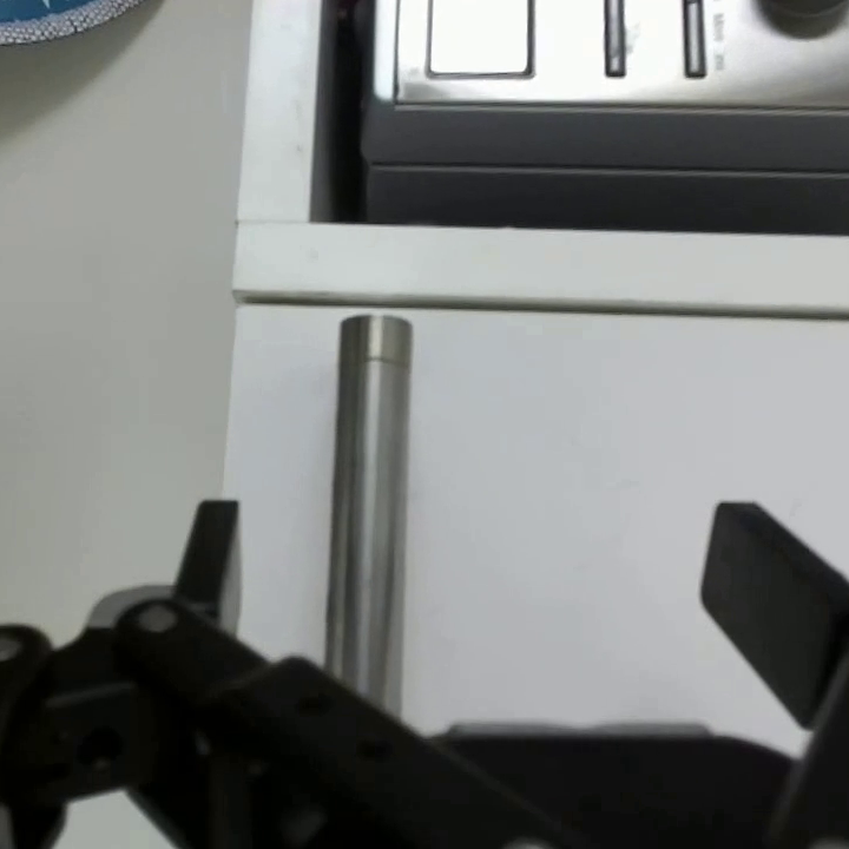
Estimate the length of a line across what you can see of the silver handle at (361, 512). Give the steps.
Actual span ≈ 1.5 cm
Endpoints: (333, 512), (404, 514)
Span in the image = sqrt((404 - 333)^2 + (514 - 512)^2) = 71 px
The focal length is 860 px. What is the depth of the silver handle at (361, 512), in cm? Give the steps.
Depth = focal length * actual span / span in the image = 860 * 1.5 / 71 = 18.2 cm
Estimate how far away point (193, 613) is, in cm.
11.4
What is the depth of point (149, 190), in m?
0.628
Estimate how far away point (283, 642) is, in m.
0.200
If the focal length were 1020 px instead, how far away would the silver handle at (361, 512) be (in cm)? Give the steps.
Depth = focal length * actual span / span in the image = 1020 * 1.5 / 71 = 21.5 cm
